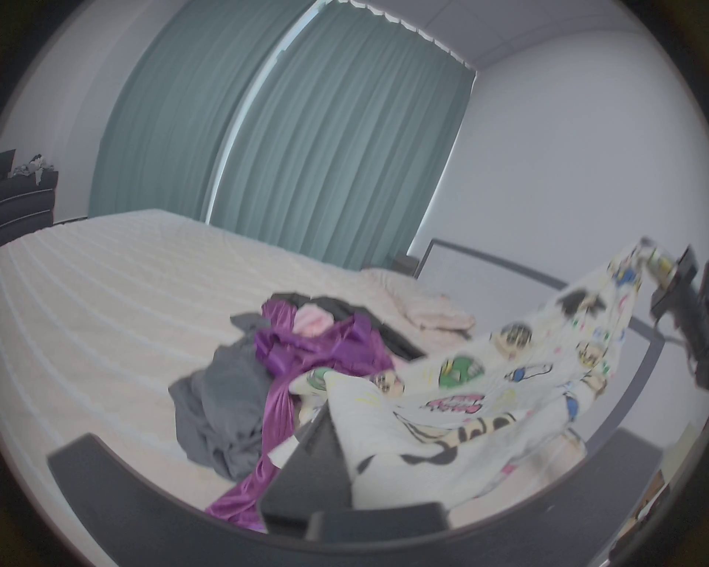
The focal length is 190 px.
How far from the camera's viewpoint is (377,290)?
1.080 m

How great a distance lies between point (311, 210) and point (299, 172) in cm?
32.0

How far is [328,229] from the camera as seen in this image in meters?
1.541

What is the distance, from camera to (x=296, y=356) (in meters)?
0.246

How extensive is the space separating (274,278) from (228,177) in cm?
115.4

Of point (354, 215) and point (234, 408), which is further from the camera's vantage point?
point (354, 215)

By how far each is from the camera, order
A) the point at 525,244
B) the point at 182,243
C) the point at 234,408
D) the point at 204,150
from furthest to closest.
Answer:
1. the point at 204,150
2. the point at 525,244
3. the point at 182,243
4. the point at 234,408

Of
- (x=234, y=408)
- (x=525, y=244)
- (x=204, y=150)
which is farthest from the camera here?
(x=204, y=150)

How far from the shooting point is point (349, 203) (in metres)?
1.506

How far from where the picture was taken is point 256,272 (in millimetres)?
681

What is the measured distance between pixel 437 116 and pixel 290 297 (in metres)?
1.991

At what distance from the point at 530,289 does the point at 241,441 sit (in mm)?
1043

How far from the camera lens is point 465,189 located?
1.213m

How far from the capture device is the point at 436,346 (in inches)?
27.37

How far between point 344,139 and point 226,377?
166.8 cm

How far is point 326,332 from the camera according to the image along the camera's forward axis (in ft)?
1.129

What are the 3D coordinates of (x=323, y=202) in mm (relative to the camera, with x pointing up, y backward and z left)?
(646, -1455, 236)

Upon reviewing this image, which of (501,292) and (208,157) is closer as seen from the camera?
(501,292)

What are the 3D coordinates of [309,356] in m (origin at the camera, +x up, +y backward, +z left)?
(-0.103, -0.254, 0.061)

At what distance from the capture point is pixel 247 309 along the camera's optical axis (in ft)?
1.467

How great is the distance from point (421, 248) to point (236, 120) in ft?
5.939

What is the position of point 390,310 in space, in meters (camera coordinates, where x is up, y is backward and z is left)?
(-0.127, -0.854, -0.168)

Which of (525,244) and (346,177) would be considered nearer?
(525,244)
